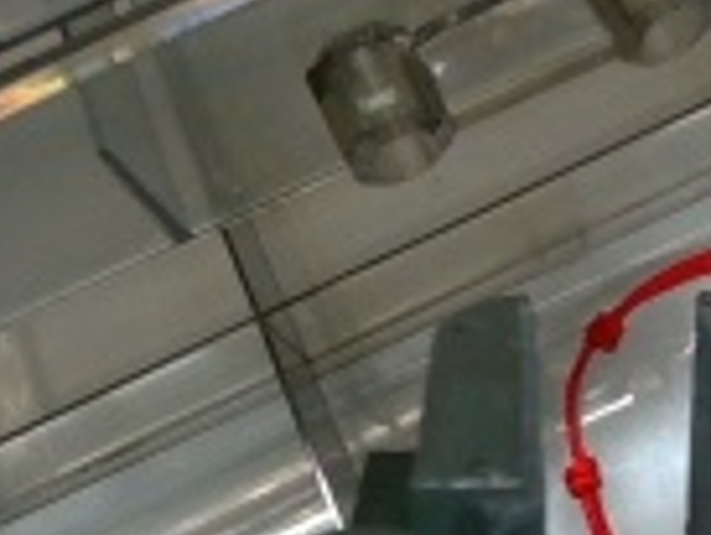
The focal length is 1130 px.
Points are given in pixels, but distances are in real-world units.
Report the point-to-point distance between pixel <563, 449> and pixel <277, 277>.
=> approximately 0.045m
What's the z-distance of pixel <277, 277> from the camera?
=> approximately 0.153m
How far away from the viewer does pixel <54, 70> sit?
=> approximately 0.090m
